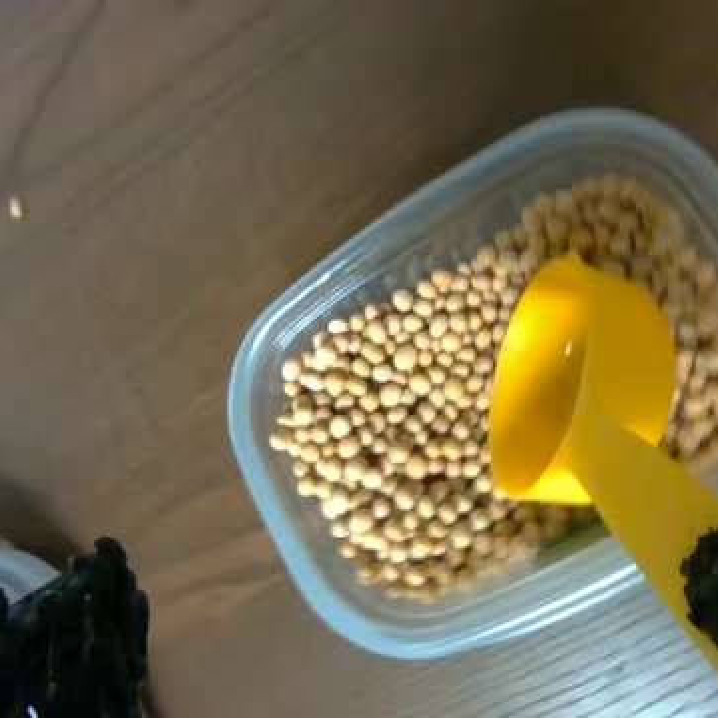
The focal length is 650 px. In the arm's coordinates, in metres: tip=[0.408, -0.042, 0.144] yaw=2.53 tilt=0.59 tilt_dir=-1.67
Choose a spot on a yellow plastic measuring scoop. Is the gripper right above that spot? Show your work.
Yellow plastic measuring scoop: pixel (585, 326)
Where the gripper would land: (548, 501)
Offset right in the picture ≈ 0.014 m
Offset up in the picture ≈ 0.049 m
Picture right, in the arm's axes = (cos(yaw), sin(yaw)) = (cos(2.53), sin(2.53)) = (-0.819, 0.574)
Picture up, in the arm's axes = (-sin(yaw), cos(yaw)) = (-0.574, -0.819)
Move = offset right × picture right + offset up × picture up = 0.014 × (-0.819, 0.574) + 0.049 × (-0.574, -0.819) = (-0.040, -0.032) m
Goal = tip + move = (0.408, -0.042) + (-0.040, -0.032) = (0.368, -0.074) m
Distance to move = √((-0.040)² + (-0.032)²) = 0.051 m
Lined up (within 0.02 m)? 0.051 ≥ 0.02, so no
